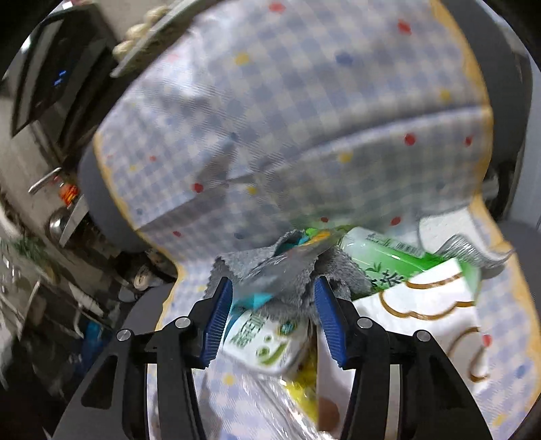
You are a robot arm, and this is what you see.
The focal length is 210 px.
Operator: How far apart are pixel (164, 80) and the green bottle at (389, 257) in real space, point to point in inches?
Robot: 12.8 inches
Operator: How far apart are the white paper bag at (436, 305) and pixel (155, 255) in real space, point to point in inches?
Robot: 47.7 inches
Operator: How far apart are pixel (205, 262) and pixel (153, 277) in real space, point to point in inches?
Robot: 38.3 inches
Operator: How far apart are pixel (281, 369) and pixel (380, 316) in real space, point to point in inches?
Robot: 3.6 inches
